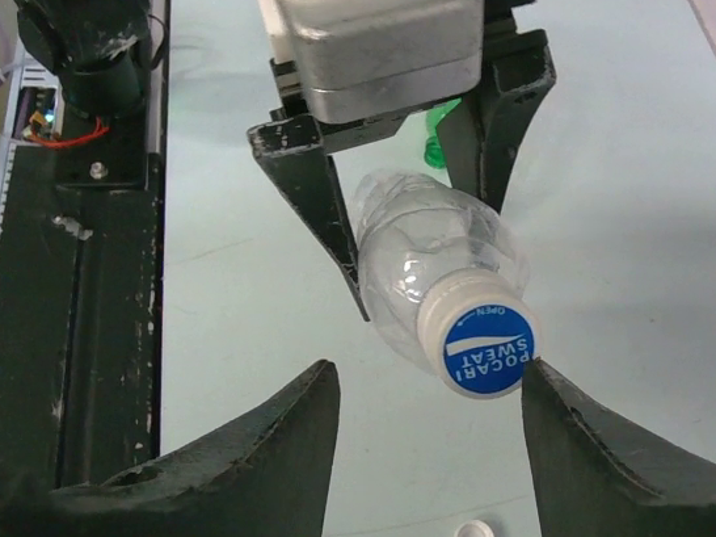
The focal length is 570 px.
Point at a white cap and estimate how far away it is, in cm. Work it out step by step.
Pixel: (477, 323)
Opposite edges: (436, 370), (519, 299)
Apparent size = √((519 - 436)² + (370 - 299)²) = 109 px
Actual size ≈ 2.8 cm
Depth = focal length · actual size / apparent size = 570 · 2.8 / 109 = 14.6 cm
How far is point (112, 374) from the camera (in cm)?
43.1
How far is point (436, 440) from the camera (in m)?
0.467
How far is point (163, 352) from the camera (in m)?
0.451
